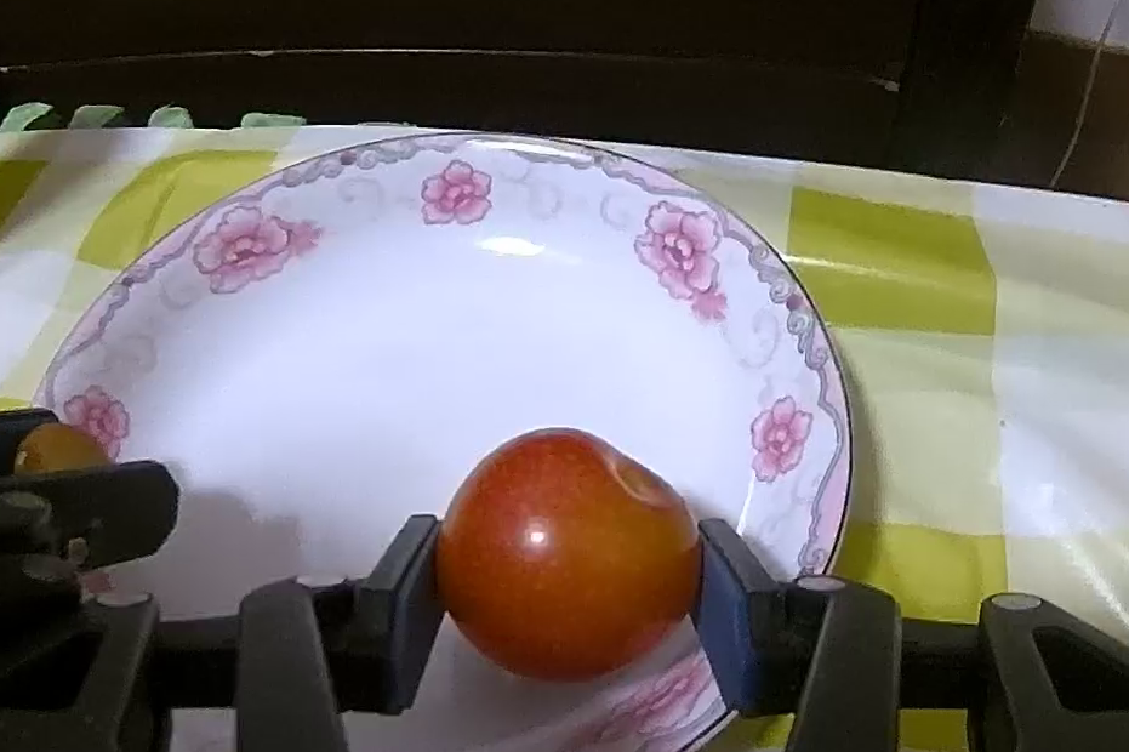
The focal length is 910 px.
width (the brown round fruit @ 570,562) (inches)	1.5
distance from camera to the flowered white plate @ 328,343 (inches)	9.0
the brown round fruit @ 570,562 camera distance (inches)	4.8
